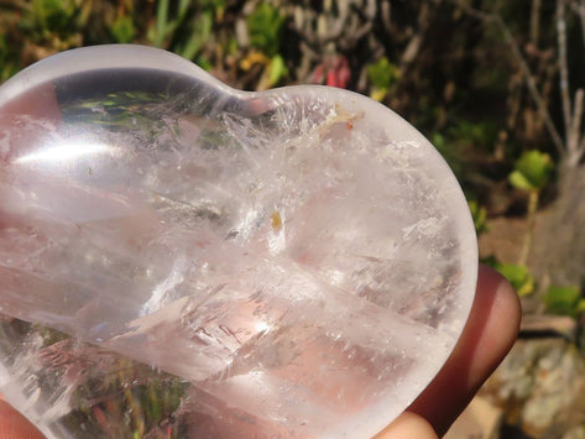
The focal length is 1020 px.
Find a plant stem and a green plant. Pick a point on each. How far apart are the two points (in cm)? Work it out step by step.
Plant stem: at (528, 228), depth ≈ 64.5 cm
Green plant: at (532, 184), depth ≈ 60.1 cm
Offset in the image plane ≈ 2.6 cm
Depth offset = 64.5 - 60.1 = 4.4 cm
Distance = sqrt(offset in the image plane^2 + depth offset^2) = sqrt(2.6^2 + 4.4^2) = 5.1 cm
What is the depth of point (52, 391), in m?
0.316
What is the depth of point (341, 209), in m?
0.322
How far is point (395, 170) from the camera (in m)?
0.321
